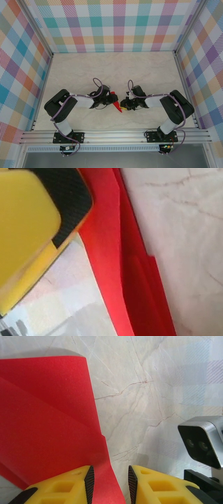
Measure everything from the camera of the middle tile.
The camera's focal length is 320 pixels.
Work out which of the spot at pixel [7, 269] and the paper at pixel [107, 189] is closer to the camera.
spot at pixel [7, 269]

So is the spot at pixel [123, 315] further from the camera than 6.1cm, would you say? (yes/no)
Yes.

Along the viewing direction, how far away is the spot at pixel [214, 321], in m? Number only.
0.074

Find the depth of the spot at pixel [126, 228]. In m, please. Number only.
0.090

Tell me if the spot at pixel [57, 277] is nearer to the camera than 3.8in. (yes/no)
No.

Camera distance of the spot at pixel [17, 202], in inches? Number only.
2.8

